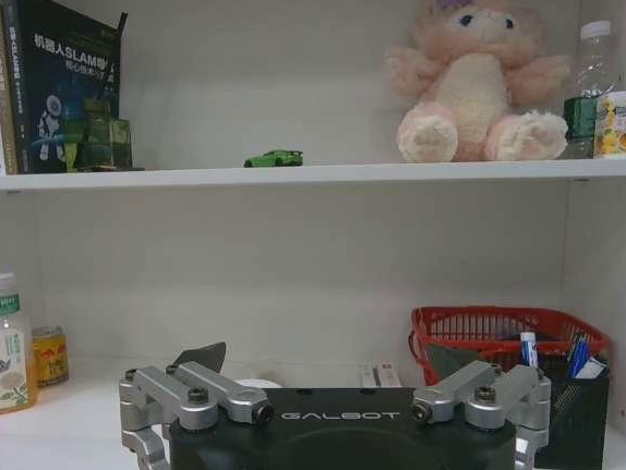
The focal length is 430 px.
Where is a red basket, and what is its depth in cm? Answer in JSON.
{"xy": [505, 328], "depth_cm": 72.1}
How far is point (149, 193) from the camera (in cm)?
78.7
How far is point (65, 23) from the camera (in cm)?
64.8
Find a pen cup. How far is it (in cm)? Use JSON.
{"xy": [572, 406], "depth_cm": 47.0}
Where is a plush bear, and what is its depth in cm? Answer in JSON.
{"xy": [477, 77], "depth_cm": 57.1}
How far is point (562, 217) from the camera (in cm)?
70.0
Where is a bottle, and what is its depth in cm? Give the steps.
Position in the image: (8, 341)
Edges: (3, 272), (14, 412)
Span in the image = √((14 − 3)² + (412 − 272)²) = 140 px
Physical span ≈ 20.8 cm
Depth = focal length × physical span / span in the image = 430 × 20.8 / 140 = 63.9 cm
